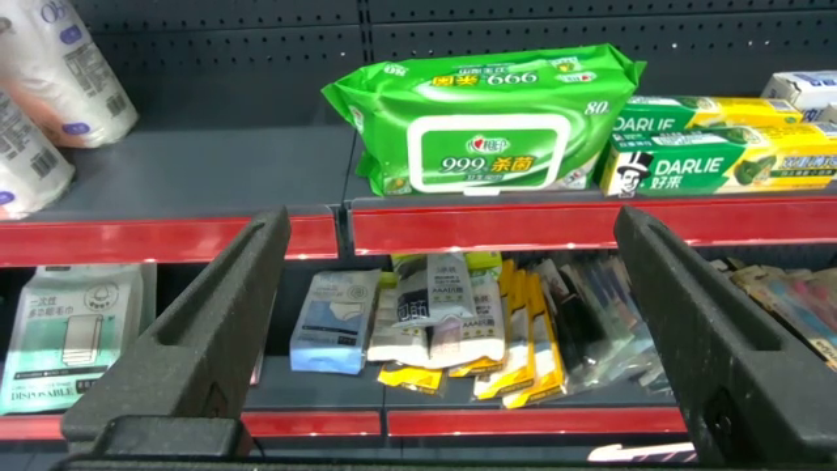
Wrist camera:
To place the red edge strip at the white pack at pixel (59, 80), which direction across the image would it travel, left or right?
Left
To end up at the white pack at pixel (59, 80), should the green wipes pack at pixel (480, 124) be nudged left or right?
Left
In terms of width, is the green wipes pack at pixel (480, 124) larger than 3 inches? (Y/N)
Y
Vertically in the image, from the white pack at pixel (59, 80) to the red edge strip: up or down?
Down
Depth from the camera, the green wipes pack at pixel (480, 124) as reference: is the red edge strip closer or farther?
Farther
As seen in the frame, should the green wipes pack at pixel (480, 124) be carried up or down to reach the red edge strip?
Down
